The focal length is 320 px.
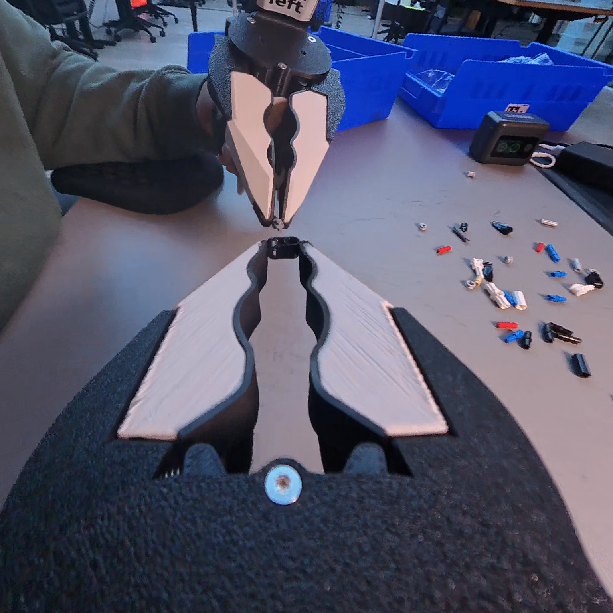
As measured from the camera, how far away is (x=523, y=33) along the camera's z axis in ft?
12.545

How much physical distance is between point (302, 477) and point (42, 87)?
0.406 metres

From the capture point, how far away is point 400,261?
0.998 feet

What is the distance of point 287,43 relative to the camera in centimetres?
20.3

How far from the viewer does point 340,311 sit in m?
0.096

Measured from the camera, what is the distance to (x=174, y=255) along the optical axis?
0.898 feet

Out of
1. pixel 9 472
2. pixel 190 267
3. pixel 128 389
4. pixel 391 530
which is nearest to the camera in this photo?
pixel 391 530

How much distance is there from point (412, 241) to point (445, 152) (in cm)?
25.4

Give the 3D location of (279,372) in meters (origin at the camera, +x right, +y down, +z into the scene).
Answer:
(-0.019, 0.042, 0.216)

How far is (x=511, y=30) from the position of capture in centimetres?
373.2

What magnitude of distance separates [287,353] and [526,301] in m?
0.212

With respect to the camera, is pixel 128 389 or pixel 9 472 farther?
pixel 9 472

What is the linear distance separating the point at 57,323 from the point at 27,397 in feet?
0.176

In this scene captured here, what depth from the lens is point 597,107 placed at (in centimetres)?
332.3

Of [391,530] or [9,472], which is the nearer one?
[391,530]

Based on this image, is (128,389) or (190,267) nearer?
(128,389)

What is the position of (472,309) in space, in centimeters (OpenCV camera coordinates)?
(13.5, 0.1, 27.4)

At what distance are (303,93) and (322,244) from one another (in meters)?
0.135

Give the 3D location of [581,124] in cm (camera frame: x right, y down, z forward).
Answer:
(242.2, -162.4, 286.9)

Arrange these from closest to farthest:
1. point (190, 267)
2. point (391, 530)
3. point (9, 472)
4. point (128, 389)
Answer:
1. point (391, 530)
2. point (128, 389)
3. point (9, 472)
4. point (190, 267)

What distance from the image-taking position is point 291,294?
0.855ft

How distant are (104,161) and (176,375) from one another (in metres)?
0.351

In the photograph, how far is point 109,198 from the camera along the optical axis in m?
0.302
